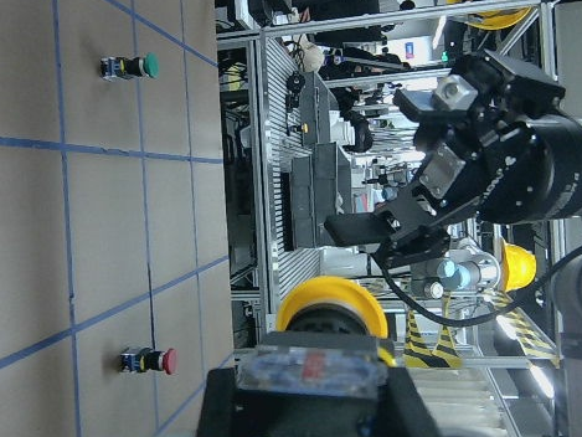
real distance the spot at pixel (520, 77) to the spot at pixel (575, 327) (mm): 335
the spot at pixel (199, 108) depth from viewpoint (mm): 1283
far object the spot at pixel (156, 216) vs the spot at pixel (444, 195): spot at pixel (156, 216)
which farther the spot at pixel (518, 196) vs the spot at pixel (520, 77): spot at pixel (518, 196)
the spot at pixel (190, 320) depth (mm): 1184
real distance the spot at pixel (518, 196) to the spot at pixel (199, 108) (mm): 1008
